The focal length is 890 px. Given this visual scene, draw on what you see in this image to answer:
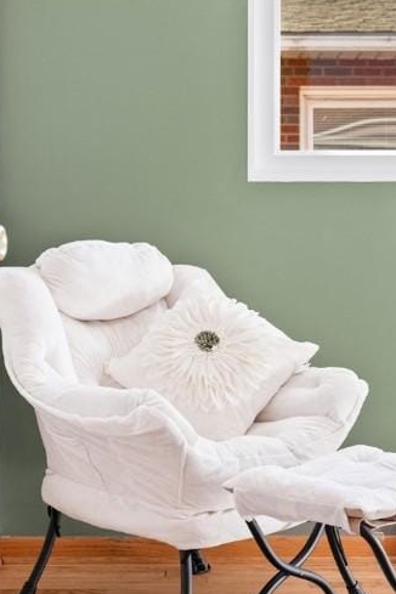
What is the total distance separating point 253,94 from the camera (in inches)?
123

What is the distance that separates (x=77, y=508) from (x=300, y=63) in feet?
5.79

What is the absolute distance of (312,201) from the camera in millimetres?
3145

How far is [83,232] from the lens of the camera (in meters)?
3.16

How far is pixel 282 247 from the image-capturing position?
3.15 meters

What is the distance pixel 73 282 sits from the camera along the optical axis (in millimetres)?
2708

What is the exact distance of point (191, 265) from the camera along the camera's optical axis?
10.3ft

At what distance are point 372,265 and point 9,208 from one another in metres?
1.30

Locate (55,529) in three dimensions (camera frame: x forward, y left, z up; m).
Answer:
(2.63, 0.42, -0.68)

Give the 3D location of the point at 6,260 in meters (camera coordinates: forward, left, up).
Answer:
(3.17, 0.68, 0.13)

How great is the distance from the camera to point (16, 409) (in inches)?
124

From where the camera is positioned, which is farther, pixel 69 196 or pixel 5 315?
pixel 69 196

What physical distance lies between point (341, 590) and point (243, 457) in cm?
86

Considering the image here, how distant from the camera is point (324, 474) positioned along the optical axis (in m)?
2.07

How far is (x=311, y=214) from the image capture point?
3.14 m

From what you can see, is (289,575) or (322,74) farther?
(322,74)

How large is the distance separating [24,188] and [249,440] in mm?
1350

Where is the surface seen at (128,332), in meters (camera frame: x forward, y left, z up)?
(2.86, 0.22, -0.11)

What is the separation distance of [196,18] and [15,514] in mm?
1855

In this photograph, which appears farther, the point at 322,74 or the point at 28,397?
the point at 322,74

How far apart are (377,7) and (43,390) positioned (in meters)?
1.89
